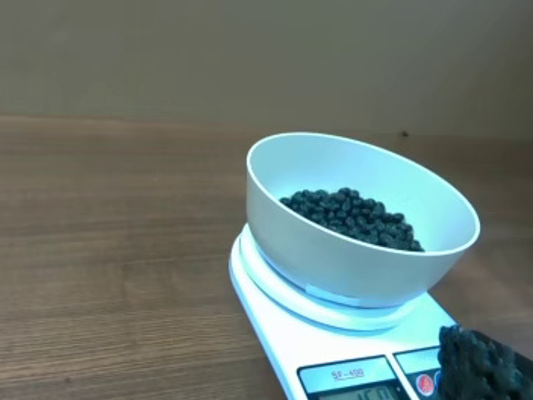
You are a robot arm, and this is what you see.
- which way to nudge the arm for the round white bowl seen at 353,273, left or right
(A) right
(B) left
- A
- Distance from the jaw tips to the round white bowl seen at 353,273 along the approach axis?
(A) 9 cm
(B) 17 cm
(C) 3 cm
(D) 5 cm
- B
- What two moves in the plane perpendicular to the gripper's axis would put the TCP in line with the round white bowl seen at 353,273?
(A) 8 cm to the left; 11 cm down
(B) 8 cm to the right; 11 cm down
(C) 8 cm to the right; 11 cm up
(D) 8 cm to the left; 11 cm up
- B
